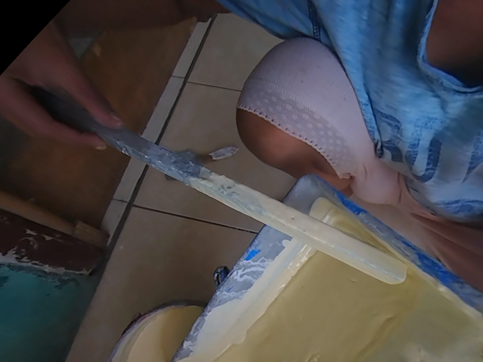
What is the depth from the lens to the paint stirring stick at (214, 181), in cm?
20.9
